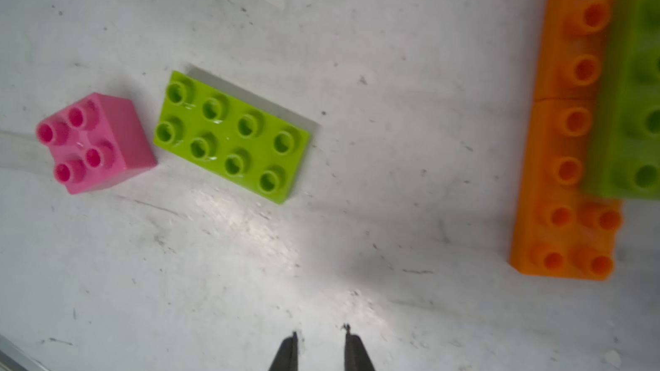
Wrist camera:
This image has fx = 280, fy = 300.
Please estimate the real-world length of the lime-green brick near (211,129), taking its longest visible dimension. In cm, please. 6.3
Edge to edge, how wide is the lime-green brick near (211,129)? In cm, please. 3.1
